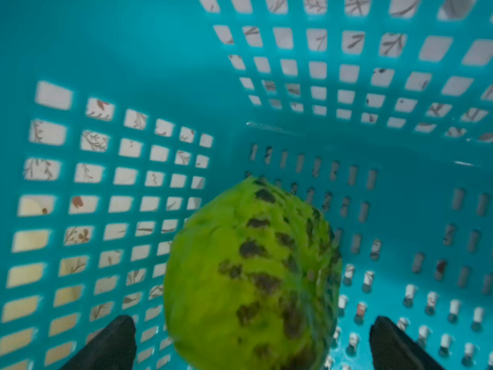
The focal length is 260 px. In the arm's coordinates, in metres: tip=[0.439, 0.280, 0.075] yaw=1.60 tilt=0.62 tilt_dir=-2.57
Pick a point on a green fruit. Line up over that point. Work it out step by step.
Green fruit: pixel (252, 287)
Where the gripper would land: (250, 332)
Error right in the picture: about 0.009 m
Error up in the picture: about 0.022 m
Picture right, in the arm's axes = (cos(yaw), sin(yaw)) = (cos(1.60), sin(1.60)) = (-0.029, 1.000)
Picture up, in the arm's axes = (-sin(yaw), cos(yaw)) = (-1.000, -0.029)
Move = error right * picture right + error up * picture up = 0.009 * (-0.029, 1.000) + 0.022 * (-1.000, -0.029) = (-0.022, 0.008) m
New position = tip + move = (0.439, 0.280) + (-0.022, 0.008) = (0.417, 0.288) m
Length of the move = sqrt((-0.022)^2 + 0.008^2) = 0.023 m
Lined up already (within 0.02 m)? 0.023 >= 0.02, so no
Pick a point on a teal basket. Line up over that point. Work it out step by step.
Teal basket: pixel (124, 36)
Where the gripper would land: (250, 332)
Error right in the picture: about -0.033 m
Error up in the picture: about 0.095 m
Picture right, in the arm's axes = (cos(yaw), sin(yaw)) = (cos(1.60), sin(1.60)) = (-0.029, 1.000)
Picture up, in the arm's axes = (-sin(yaw), cos(yaw)) = (-1.000, -0.029)
Move = error right * picture right + error up * picture up = -0.033 * (-0.029, 1.000) + 0.095 * (-1.000, -0.029) = (-0.094, -0.036) m
New position = tip + move = (0.439, 0.280) + (-0.094, -0.036) = (0.345, 0.244) m
Length of the move = sqrt((-0.094)^2 + (-0.036)^2) = 0.101 m
Lined up already (within 0.02 m)? 0.101 >= 0.02, so no
